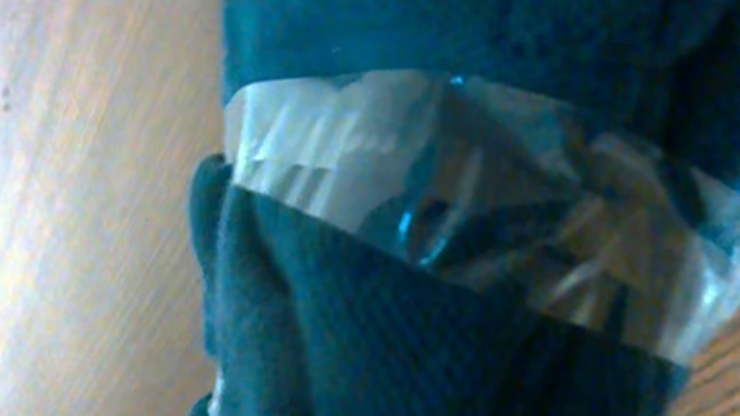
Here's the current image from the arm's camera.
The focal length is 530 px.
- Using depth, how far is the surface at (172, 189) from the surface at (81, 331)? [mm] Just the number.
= 115
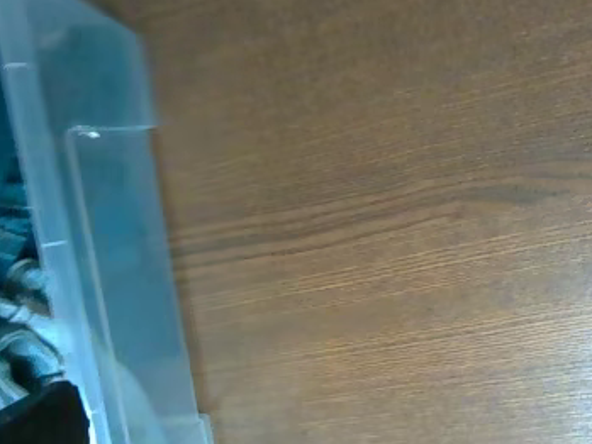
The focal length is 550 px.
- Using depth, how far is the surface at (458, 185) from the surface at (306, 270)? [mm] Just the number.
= 114
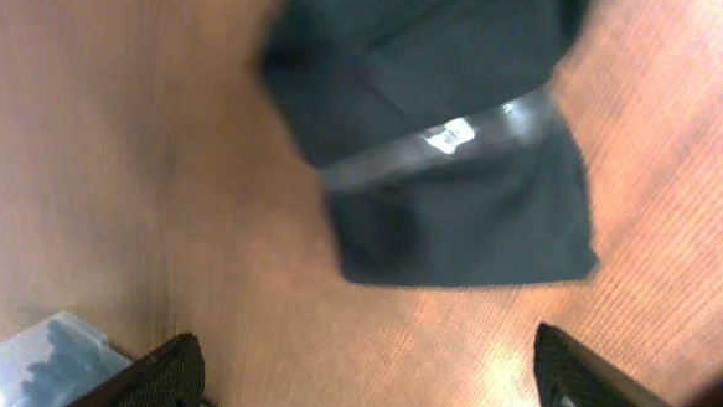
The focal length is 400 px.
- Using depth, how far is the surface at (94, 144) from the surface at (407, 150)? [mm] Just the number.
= 233
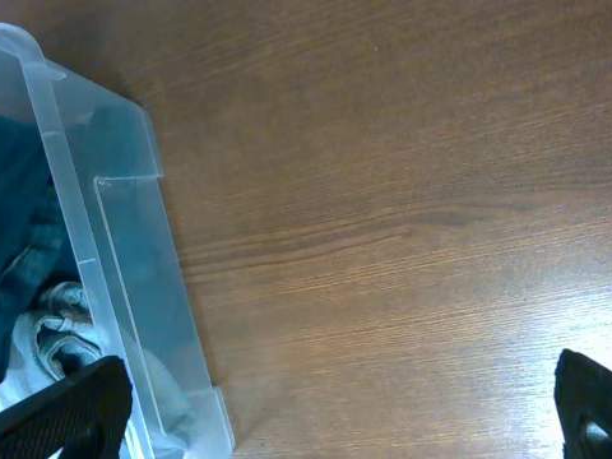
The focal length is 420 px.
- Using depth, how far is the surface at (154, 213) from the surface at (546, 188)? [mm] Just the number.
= 331
